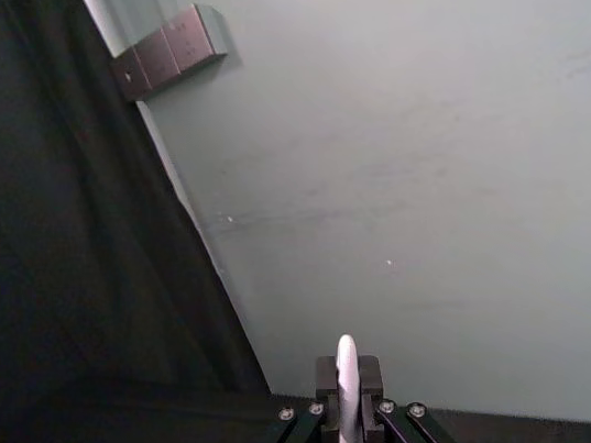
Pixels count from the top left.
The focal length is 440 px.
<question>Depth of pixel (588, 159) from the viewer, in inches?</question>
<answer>It's roughly 21.6 in from the lens.</answer>
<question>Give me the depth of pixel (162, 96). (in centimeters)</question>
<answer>That's 88.1 cm.</answer>
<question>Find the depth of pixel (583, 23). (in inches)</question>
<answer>About 19.6 in from the camera.</answer>
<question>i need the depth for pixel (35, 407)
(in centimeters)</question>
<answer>I'd say 81.8 cm.</answer>
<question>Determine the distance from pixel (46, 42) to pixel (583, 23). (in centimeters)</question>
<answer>Roughly 89.1 cm.</answer>
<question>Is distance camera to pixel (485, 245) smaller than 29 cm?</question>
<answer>no</answer>
